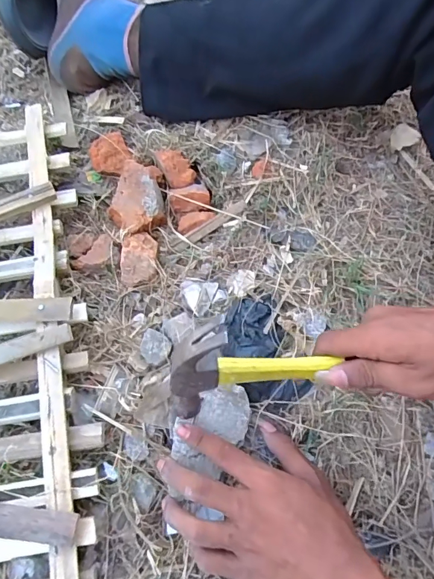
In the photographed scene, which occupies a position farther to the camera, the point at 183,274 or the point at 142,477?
the point at 183,274

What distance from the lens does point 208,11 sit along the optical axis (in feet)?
1.45

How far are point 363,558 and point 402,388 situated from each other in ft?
0.39

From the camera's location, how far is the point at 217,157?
1.516 ft

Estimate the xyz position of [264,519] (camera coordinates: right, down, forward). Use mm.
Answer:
(35, 167, 301)

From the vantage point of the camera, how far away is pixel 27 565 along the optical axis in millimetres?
318

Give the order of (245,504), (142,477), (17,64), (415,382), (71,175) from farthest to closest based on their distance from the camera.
(17,64)
(71,175)
(142,477)
(245,504)
(415,382)

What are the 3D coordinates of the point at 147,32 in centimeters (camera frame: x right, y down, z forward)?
(-7.8, -29.0, 46.7)

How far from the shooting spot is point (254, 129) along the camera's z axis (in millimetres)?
477

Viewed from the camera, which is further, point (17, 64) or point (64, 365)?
point (17, 64)

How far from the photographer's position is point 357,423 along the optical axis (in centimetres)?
37.6

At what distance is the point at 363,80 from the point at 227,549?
1.407ft

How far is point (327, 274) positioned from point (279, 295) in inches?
2.13

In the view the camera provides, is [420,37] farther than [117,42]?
No

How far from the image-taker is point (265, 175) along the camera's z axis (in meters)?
0.45

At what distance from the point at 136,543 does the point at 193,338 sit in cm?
18.6

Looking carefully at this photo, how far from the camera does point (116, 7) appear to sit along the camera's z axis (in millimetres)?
485

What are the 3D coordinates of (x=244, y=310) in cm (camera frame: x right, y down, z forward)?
(2.7, 2.0, 40.2)

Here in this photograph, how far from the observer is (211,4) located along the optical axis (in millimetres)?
441

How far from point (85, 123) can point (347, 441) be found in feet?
1.50

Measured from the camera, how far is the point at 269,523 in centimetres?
30.0

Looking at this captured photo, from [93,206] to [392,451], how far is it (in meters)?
0.38

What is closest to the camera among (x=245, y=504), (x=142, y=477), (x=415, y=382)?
(x=415, y=382)
